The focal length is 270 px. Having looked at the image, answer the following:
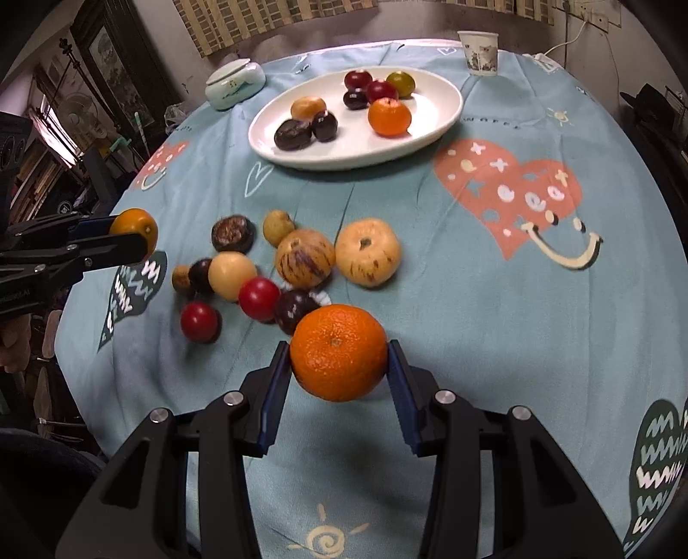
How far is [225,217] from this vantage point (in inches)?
8.94

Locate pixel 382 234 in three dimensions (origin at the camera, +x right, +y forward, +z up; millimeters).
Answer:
(27, 165, 29)

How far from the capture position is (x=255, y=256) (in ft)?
0.716

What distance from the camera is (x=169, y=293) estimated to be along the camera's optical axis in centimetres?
22.4

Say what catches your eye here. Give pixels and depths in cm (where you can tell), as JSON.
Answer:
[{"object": "white plate", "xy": [430, 125]}, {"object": "lidded ceramic jar", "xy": [234, 83], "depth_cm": 38.6}, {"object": "tangerine", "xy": [339, 350], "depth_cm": 10.4}, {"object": "paper cup", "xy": [479, 46]}]

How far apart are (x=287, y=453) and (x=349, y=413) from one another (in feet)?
0.159

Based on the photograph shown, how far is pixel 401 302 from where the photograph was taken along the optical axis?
0.553 ft

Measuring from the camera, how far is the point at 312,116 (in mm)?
275

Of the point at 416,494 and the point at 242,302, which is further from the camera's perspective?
the point at 242,302

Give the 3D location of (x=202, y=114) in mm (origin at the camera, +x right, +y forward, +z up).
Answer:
(-318, 460, 384)

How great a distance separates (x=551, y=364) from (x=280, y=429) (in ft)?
0.582

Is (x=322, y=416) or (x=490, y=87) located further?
(x=490, y=87)

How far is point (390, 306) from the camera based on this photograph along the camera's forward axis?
0.169 meters

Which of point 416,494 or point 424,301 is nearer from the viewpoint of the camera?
point 416,494

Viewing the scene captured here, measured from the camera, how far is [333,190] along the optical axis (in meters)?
0.225

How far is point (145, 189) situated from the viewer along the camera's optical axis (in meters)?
0.357

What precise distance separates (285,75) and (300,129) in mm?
350

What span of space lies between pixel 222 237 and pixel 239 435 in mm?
188
